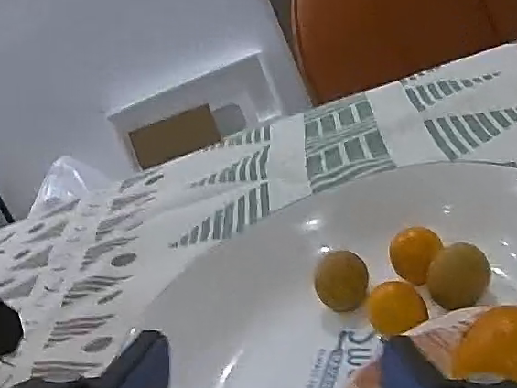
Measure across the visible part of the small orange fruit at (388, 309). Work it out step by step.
Physical size ≈ 2.3 cm
Edge pixels: (368, 320), (419, 294)
Size in the image = √((419 - 368)² + (320 - 294)²) = 57 px
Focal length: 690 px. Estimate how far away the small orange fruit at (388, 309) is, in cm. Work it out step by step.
Depth = focal length × physical size / size in the image = 690 × 2.3 / 57 = 27.8 cm
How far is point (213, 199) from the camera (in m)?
0.49
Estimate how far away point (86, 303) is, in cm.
42.2
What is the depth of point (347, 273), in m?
0.30
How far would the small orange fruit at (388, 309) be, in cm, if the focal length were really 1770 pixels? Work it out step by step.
Depth = focal length × physical size / size in the image = 1770 × 2.3 / 57 = 71.4 cm
